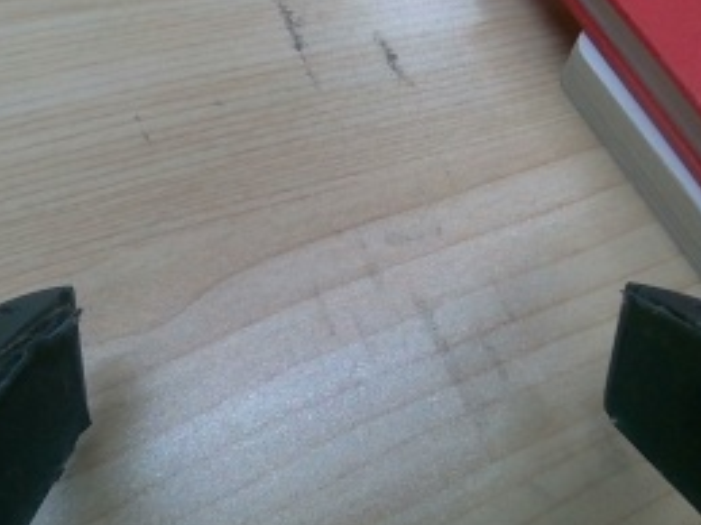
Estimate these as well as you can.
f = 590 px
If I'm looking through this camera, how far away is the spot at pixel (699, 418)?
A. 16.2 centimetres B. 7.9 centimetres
B.
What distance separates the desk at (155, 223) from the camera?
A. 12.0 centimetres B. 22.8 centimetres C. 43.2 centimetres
A.
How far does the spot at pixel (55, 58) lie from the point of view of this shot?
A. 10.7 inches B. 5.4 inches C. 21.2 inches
B.
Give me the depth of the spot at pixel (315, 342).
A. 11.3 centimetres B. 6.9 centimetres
A.
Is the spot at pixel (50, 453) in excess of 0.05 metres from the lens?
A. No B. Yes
B.
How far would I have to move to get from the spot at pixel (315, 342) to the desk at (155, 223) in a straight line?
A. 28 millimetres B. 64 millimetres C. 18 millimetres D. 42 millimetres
D.
